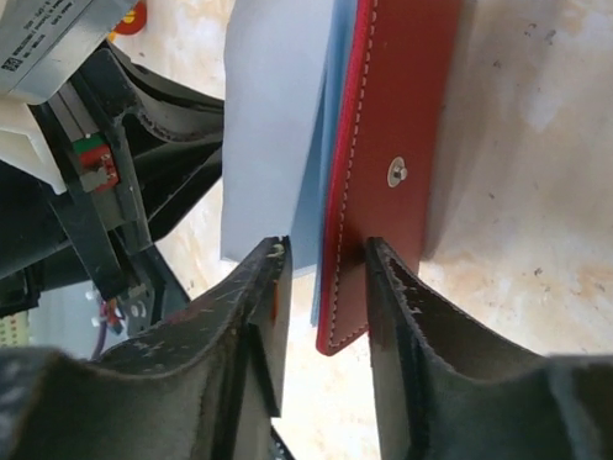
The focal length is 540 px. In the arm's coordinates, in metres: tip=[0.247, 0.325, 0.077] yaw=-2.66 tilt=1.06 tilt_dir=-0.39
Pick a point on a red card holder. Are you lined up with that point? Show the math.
Red card holder: at (401, 122)
Going straight down, the gripper lands at: (325, 248)
Gap right in the image ≈ 0.005 m
Gap up in the image ≈ 0.035 m
Image right, in the arm's axes = (cos(yaw), sin(yaw)) = (cos(-2.66), sin(-2.66)) = (-0.886, -0.463)
Image up, in the arm's axes = (-sin(yaw), cos(yaw)) = (0.463, -0.886)
Move = gap right * image right + gap up * image up = 0.005 * (-0.886, -0.463) + 0.035 * (0.463, -0.886) = (0.012, -0.033) m
New position = tip + move = (0.247, 0.325) + (0.012, -0.033) = (0.259, 0.292) m
Distance to move = sqrt(0.012^2 + (-0.033)^2) = 0.035 m
Lined up (within 0.02 m)? 0.035 >= 0.02, so no
